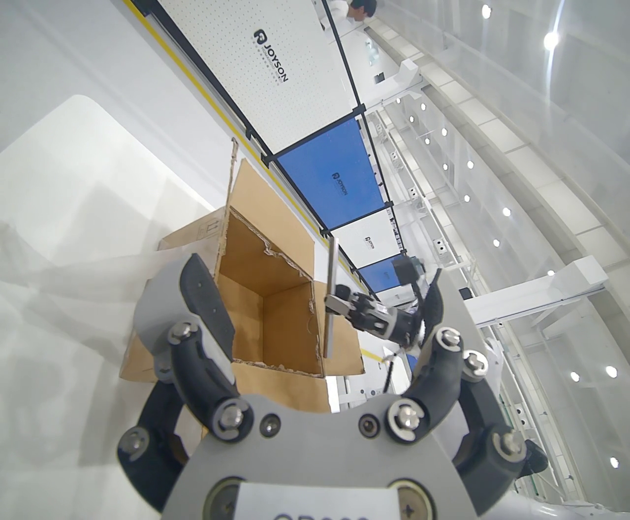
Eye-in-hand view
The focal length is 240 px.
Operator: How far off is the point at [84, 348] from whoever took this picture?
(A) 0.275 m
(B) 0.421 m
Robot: (A) 0.275 m
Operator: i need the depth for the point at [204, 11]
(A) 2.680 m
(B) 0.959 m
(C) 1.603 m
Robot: (C) 1.603 m
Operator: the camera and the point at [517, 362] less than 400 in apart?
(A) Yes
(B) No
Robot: (A) Yes
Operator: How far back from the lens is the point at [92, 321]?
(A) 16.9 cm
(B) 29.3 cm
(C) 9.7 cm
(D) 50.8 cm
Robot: (B) 29.3 cm
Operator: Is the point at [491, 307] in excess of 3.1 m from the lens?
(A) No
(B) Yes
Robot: (B) Yes
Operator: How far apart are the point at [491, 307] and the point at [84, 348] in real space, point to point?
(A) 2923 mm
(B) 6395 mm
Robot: (B) 6395 mm
